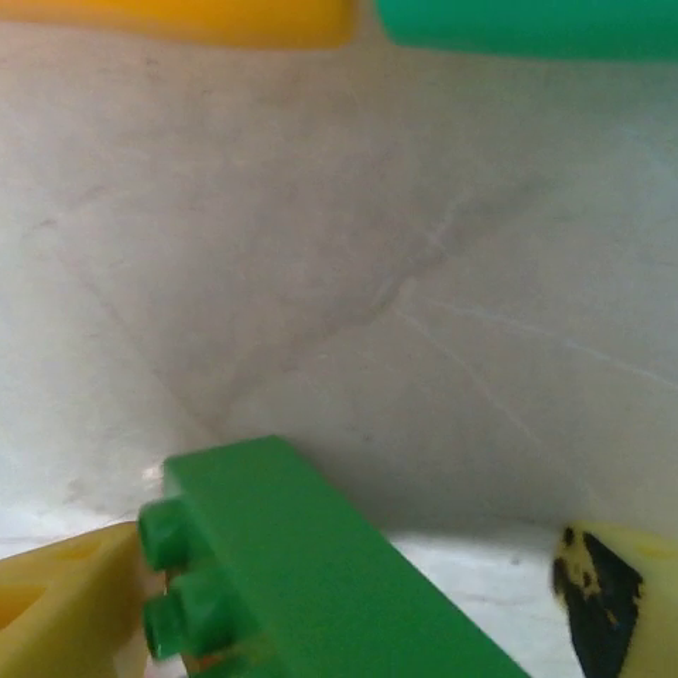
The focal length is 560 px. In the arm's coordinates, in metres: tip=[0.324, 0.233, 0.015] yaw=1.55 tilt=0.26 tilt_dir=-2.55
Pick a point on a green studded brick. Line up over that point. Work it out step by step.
Green studded brick: pixel (319, 565)
Where the gripper would land: (365, 542)
Offset right in the image ≈ -0.001 m
Offset up in the image ≈ 0.015 m, ignoring height (the point only appears below the landing spot because of the viewpoint)
Image right, in the arm's axes = (cos(yaw), sin(yaw)) = (cos(1.55), sin(1.55)) = (0.021, 1.000)
Image up, in the arm's axes = (-sin(yaw), cos(yaw)) = (-1.000, 0.021)
Move = offset right * image right + offset up * image up = -0.001 * (0.021, 1.000) + 0.015 * (-1.000, 0.021) = (-0.015, -0.001) m
Goal = tip + move = (0.324, 0.233) + (-0.015, -0.001) = (0.309, 0.232) m
Distance to move = sqrt((-0.015)^2 + (-0.001)^2) = 0.015 m
Lined up to begin with (within 0.02 m)? 0.015 < 0.02, so yes
